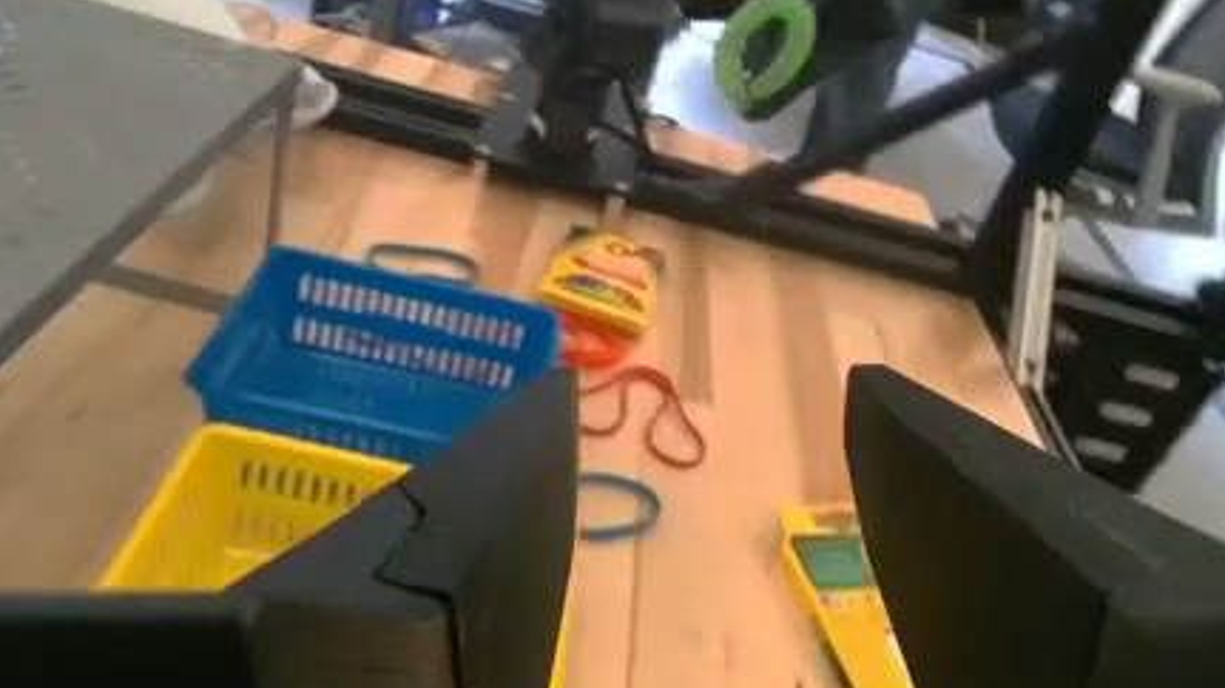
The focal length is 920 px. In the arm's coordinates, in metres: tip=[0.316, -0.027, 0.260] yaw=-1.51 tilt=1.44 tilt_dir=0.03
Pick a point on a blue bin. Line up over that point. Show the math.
Blue bin: at (359, 359)
Where the gripper would land: below the picture
Offset right in the picture ≈ -0.098 m
Offset up in the picture ≈ 0.317 m
Picture right, in the arm's axes = (cos(yaw), sin(yaw)) = (cos(-1.51), sin(-1.51)) = (0.061, -0.998)
Picture up, in the arm's axes = (-sin(yaw), cos(yaw)) = (0.998, 0.061)
Move = offset right × picture right + offset up × picture up = -0.098 × (0.061, -0.998) + 0.317 × (0.998, 0.061) = (0.310, 0.117) m
New position = tip + move = (0.316, -0.027) + (0.310, 0.117) = (0.626, 0.090) m
Distance to move = √(0.310² + 0.117²) = 0.331 m
Lined up already (within 0.02 m)? 0.331 ≥ 0.02, so no
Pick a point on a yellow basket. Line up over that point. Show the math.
Yellow basket: at (257, 487)
Where the gripper would land: below the picture
Offset right in the picture ≈ -0.109 m
Offset up in the picture ≈ 0.191 m
Picture right, in the arm's axes = (cos(yaw), sin(yaw)) = (cos(-1.51), sin(-1.51)) = (0.061, -0.998)
Picture up, in the arm's axes = (-sin(yaw), cos(yaw)) = (0.998, 0.061)
Move = offset right × picture right + offset up × picture up = -0.109 × (0.061, -0.998) + 0.191 × (0.998, 0.061) = (0.184, 0.120) m
New position = tip + move = (0.316, -0.027) + (0.184, 0.120) = (0.500, 0.093) m
Distance to move = √(0.184² + 0.120²) = 0.220 m
Lined up already (within 0.02 m)? 0.220 ≥ 0.02, so no
